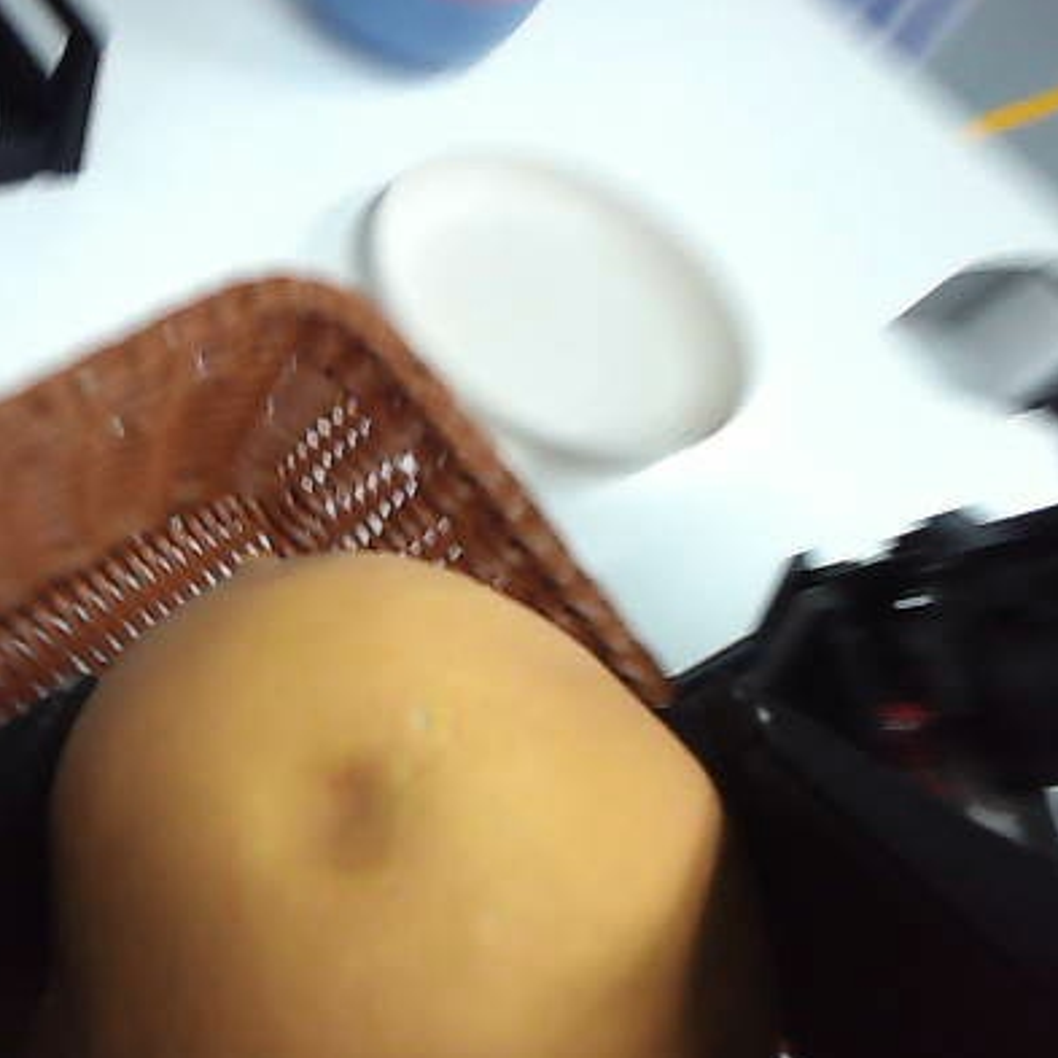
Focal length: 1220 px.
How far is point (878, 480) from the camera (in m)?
0.65
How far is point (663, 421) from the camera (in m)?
0.60
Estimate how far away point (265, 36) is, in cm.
68.5
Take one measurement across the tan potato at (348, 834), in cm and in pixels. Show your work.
Physical size ≈ 5.7 cm
Endpoints: (52, 834), (722, 834)
Size in pixels = 722 − 52 = 670 px
